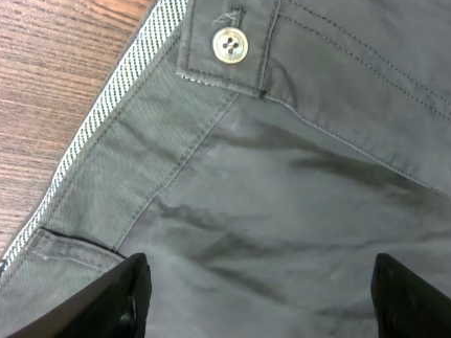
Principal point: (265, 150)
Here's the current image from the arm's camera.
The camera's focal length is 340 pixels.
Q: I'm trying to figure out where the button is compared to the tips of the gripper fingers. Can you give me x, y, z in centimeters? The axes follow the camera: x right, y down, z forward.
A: [-1.5, -8.3, 5.5]
